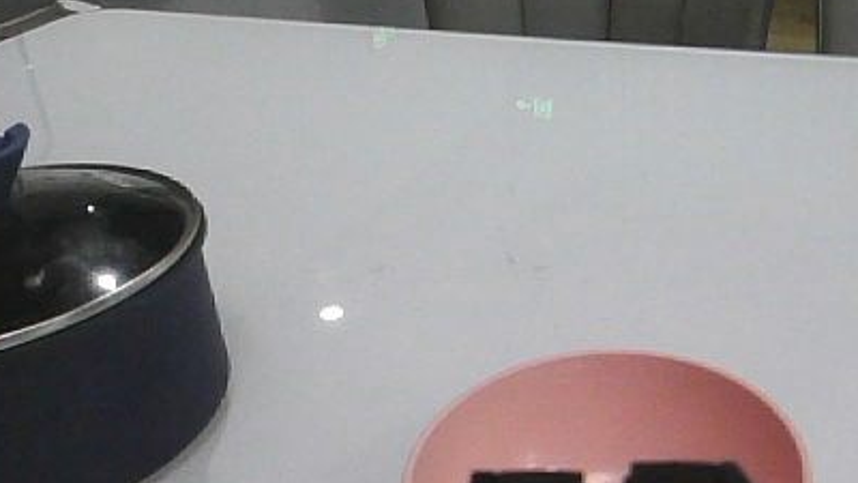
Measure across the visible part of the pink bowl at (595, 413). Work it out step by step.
Real span ≈ 13.1 cm
Edges: (408, 466), (795, 429)
Span in the image = √((795 - 408)² + (466 - 429)²) = 389 px
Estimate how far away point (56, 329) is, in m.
0.382
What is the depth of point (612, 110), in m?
0.795
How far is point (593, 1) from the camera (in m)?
1.411
